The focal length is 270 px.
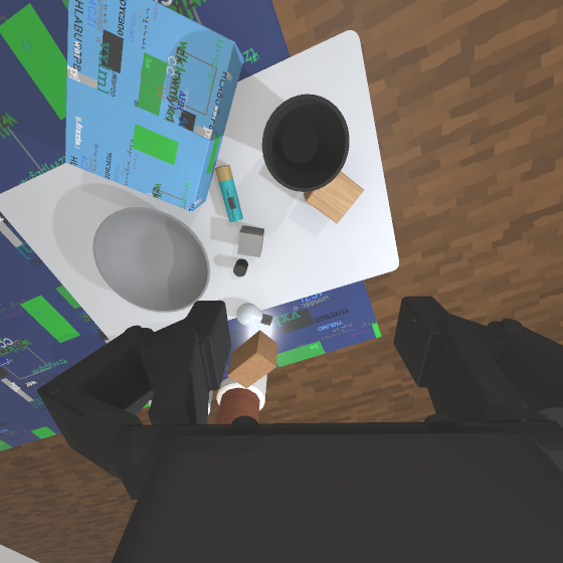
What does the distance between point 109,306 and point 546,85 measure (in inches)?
61.55

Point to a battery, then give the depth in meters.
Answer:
[229, 193], 0.324 meters

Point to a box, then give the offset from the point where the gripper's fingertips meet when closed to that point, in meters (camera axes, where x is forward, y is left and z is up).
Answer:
[147, 97], offset (0.145, 0.134, 0.184)

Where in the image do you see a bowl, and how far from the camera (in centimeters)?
(151, 259), 38.3 centimeters

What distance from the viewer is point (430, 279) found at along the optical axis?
1.377m

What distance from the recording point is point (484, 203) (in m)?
1.192

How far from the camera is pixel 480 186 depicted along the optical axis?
45.62 inches

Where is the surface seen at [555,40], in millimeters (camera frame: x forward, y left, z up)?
(929, -945, 831)

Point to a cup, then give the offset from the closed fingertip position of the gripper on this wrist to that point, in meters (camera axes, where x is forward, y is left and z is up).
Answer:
[306,143], offset (0.209, -0.017, 0.174)

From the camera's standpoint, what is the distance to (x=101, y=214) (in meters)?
0.357

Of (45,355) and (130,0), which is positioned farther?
(45,355)

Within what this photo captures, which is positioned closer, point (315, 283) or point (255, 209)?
point (255, 209)

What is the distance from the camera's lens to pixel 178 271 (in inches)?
15.39

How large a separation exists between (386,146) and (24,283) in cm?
119.9

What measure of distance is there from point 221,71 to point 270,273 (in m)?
0.237

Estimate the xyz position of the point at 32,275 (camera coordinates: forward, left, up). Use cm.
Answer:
(40.5, 37.4, 0.8)

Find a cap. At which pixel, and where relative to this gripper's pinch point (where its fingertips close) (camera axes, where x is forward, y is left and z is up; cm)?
(240,267), offset (26.5, 6.7, 3.4)

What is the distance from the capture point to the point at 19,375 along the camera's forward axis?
507 mm

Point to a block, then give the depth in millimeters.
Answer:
(335, 197), 297 millimeters

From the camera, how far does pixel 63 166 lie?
0.330m

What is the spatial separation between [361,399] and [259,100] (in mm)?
1902

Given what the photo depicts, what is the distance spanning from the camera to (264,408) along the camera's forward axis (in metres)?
1.877

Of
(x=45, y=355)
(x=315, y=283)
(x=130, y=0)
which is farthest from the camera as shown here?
(x=45, y=355)
